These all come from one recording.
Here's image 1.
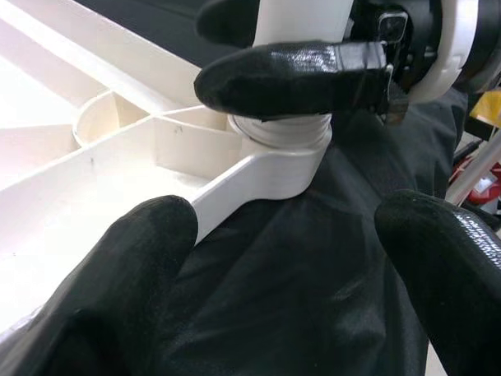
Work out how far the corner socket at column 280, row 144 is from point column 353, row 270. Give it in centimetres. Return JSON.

{"value_cm": 7}

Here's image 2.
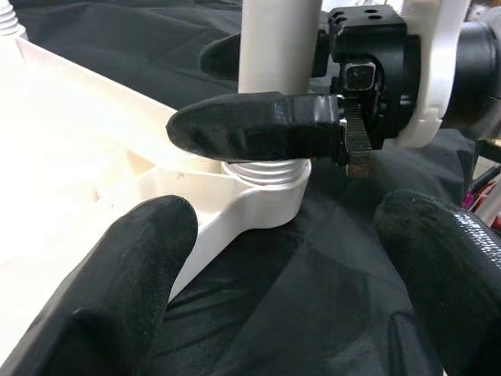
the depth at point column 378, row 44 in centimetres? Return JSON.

{"value_cm": 12}

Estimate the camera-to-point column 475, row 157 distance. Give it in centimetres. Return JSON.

{"value_cm": 31}

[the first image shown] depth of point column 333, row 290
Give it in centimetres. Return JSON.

{"value_cm": 14}

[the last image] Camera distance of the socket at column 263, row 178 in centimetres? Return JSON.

{"value_cm": 17}

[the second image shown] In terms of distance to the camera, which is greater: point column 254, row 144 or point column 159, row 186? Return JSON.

{"value": "point column 159, row 186"}

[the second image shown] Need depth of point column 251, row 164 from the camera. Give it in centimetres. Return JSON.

{"value_cm": 17}

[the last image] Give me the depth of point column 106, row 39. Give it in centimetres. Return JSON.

{"value_cm": 39}

